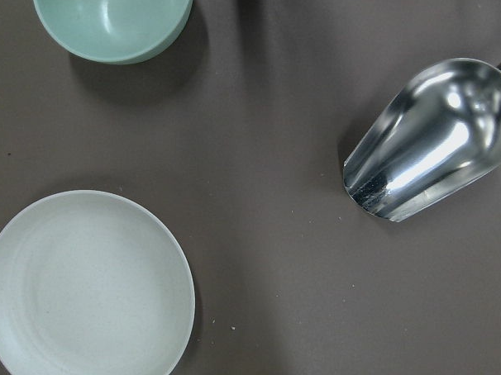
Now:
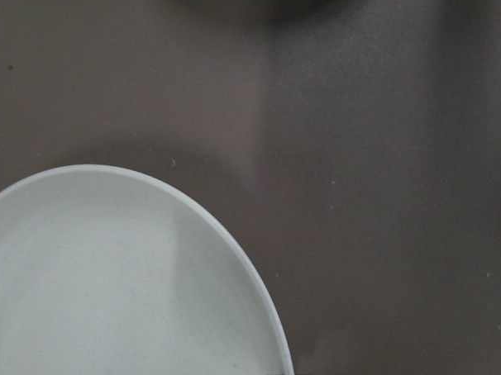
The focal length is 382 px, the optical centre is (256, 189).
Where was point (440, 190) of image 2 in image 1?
[262, 174]
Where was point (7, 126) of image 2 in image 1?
[16, 189]
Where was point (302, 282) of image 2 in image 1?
[204, 237]
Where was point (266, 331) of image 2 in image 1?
[189, 266]
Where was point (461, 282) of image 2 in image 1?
[281, 218]
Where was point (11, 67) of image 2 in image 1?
[8, 153]
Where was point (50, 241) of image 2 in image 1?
[62, 248]
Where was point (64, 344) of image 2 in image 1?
[85, 302]
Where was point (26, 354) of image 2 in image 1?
[64, 313]
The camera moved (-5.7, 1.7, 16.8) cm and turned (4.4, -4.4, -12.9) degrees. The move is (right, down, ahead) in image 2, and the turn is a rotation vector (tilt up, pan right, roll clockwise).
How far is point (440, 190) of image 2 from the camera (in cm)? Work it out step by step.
Match in image 1: (262, 174)
Lens distortion: small
With the camera's turn undone = (262, 174) rotated by (-4.4, 4.4, 12.9) degrees = (291, 208)
Parallax in x = 291 - 440 = -149 px
Pixels from centre = 291 - 256 = 35 px
Depth = (focal length * move right - pixels from centre * move ahead) / parallax = (382 * (-5.7) - 35 * 16.8) / (-149) = (-2177.4 - 588) / (-149) = -2765.4 / (-149) = 18.6 cm
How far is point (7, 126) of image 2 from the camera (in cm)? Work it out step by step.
Match in image 1: (16, 189)
Lens distortion: small
With the camera's turn undone = (16, 189) rotated by (-4.4, 4.4, 12.9) degrees = (58, 169)
Parallax in x = 58 - 7 = 51 px
Pixels from centre = 58 - 256 = -198 px
Depth = (focal length * move right - pixels from centre * move ahead) / parallax = (382 * (-5.7) - (-198) * 16.8) / 51 = (-2177.4 - (-3326.4)) / 51 = 1149 / 51 = 22.5 cm
